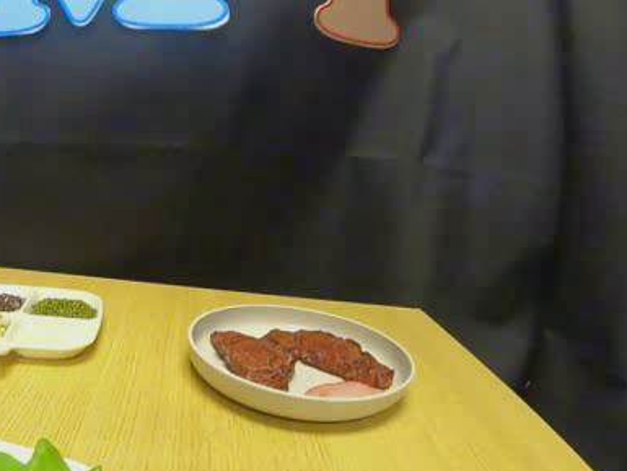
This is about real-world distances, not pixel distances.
Measured point to point, the spot at pixel x=204, y=256 and the spot at pixel x=398, y=193 are 30.0 cm apart.
The estimated depth of the spot at pixel x=204, y=256 from the camera is 72.8 cm.
The vector from the spot at pixel x=515, y=375 to the spot at pixel x=328, y=374 has a length of 49.5 cm.
Of the two, the spot at pixel x=398, y=193 and the spot at pixel x=134, y=149, the one nearest the camera is the spot at pixel x=134, y=149.
The camera sees the spot at pixel x=515, y=375 at a depth of 80.7 cm.
Measured in 3D, the distance from the spot at pixel x=96, y=404 to the spot at pixel x=264, y=351 is 16.4 cm.
Between the spot at pixel x=96, y=404 and the spot at pixel x=328, y=374, the more distant from the lens is the spot at pixel x=328, y=374.
